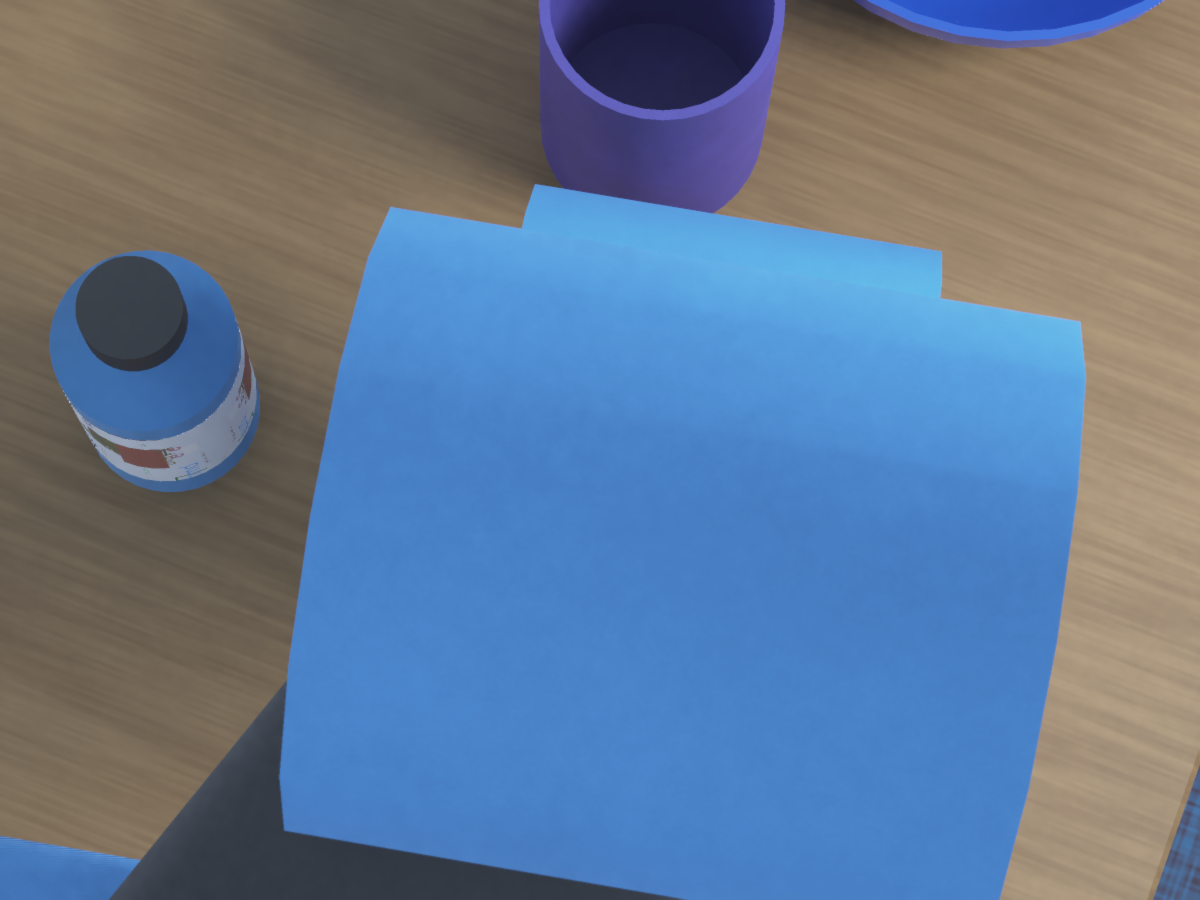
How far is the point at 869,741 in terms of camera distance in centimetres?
47.1

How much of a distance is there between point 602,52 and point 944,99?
0.361ft

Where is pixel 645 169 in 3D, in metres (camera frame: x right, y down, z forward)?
(0.014, -0.084, 1.000)

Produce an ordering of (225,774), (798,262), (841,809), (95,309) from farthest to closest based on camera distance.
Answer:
(95,309)
(798,262)
(225,774)
(841,809)

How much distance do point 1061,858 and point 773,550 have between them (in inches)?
22.25

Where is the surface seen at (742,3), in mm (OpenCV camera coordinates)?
(43, -135, 1017)

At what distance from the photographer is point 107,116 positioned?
1064 millimetres

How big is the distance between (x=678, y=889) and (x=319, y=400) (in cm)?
55.6

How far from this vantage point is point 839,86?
1070mm

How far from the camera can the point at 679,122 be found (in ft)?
3.148

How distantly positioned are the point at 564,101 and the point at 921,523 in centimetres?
52.6

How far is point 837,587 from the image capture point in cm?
46.8

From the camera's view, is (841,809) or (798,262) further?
(798,262)

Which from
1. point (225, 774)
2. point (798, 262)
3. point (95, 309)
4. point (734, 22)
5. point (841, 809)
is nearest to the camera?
point (841, 809)

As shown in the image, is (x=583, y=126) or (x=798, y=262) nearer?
(x=798, y=262)

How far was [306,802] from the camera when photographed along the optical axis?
49.5cm

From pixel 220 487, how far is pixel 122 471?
31 millimetres

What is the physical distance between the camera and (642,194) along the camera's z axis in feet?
3.357

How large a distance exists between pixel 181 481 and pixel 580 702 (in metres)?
0.565

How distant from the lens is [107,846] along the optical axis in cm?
100.9

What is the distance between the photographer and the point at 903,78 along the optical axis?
1.071 metres

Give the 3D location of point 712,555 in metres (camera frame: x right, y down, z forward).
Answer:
(0.016, 0.015, 0.469)
